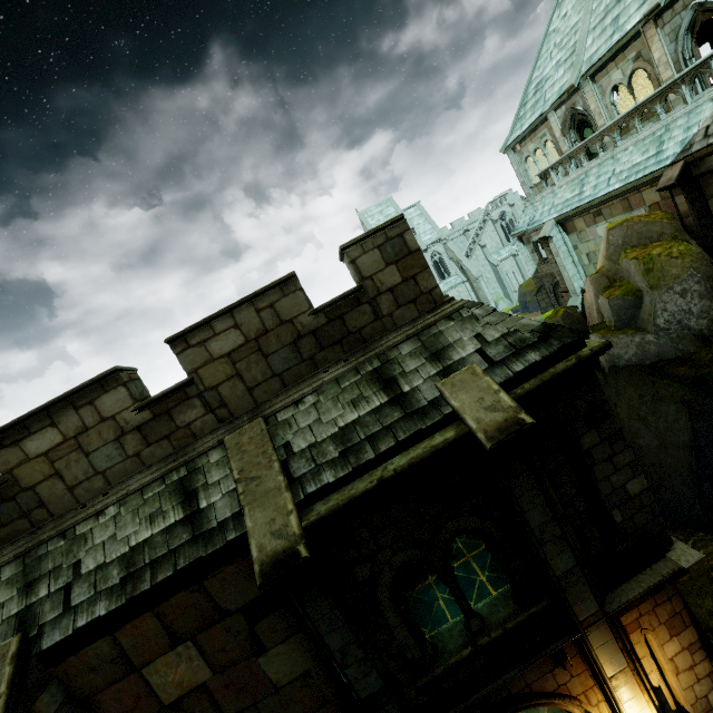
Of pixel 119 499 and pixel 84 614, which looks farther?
pixel 119 499

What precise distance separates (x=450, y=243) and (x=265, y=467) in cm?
4770

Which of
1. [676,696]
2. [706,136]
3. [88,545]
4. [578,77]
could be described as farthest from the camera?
[578,77]

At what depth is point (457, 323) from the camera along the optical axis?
6762mm

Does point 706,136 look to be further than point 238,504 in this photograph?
Yes

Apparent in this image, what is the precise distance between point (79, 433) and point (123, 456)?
2.78 ft

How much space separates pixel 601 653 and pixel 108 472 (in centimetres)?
941

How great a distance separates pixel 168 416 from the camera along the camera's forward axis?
21.7 ft

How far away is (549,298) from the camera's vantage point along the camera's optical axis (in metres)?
27.0

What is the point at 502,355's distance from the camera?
245 inches

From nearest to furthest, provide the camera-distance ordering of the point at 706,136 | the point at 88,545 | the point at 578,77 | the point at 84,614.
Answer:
the point at 84,614, the point at 88,545, the point at 706,136, the point at 578,77

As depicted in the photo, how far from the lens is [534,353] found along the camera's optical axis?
20.0ft

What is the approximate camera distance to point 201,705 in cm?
575

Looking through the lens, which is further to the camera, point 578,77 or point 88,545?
point 578,77

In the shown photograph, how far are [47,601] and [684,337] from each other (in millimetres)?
17901

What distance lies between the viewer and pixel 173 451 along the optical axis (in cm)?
664

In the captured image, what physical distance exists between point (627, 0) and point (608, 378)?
16.3 meters

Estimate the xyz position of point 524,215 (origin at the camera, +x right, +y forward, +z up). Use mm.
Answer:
(12074, 25672, 10148)

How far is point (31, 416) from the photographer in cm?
636

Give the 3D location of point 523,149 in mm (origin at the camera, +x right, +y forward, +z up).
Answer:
(11037, 23625, 13695)

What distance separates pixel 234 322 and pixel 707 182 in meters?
16.7

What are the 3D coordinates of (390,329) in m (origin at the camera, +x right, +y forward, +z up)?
(0.66, 6.97, 0.53)

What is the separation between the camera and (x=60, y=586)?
589cm
